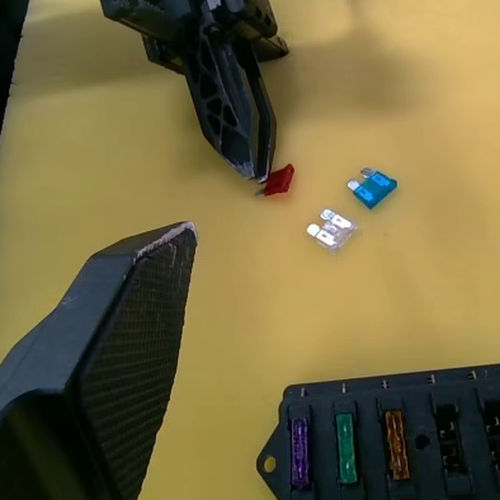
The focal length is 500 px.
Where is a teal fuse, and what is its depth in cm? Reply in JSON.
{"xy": [377, 185], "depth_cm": 23.1}
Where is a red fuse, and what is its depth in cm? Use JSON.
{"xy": [278, 182], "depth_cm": 24.1}
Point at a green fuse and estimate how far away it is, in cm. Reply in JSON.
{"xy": [343, 420], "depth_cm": 15.3}
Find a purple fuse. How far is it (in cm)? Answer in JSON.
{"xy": [301, 477], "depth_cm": 14.5}
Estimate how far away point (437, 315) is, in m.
0.200
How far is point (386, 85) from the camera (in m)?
0.274
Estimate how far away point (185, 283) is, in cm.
9.8
